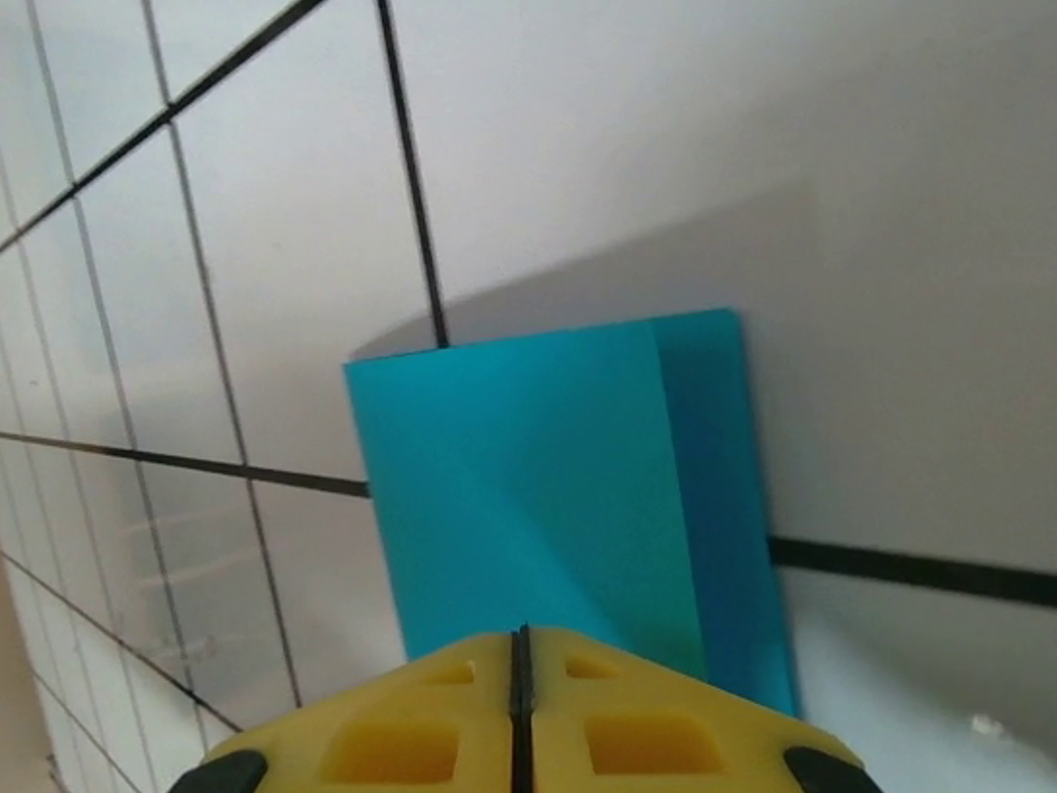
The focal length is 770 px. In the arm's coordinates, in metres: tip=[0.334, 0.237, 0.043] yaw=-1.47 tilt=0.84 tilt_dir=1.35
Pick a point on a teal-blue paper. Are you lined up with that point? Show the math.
Teal-blue paper: pixel (565, 477)
Where the gripper would land if it went straight down: (600, 626)
Error right in the picture ≈ -0.006 m
Error up in the picture ≈ 0.020 m
Picture right, in the arm's axes = (cos(yaw), sin(yaw)) = (cos(-1.47), sin(-1.47)) = (0.101, -0.995)
Picture up, in the arm's axes = (-sin(yaw), cos(yaw)) = (0.995, 0.101)
Move = error right × picture right + error up × picture up = -0.006 × (0.101, -0.995) + 0.020 × (0.995, 0.101) = (0.019, 0.008) m
Goal = tip + move = (0.334, 0.237) + (0.019, 0.008) = (0.353, 0.245) m
Length of the move = √(0.019² + 0.008²) = 0.021 m
Lined up (within 0.02 m)? 0.021 ≥ 0.02, so no
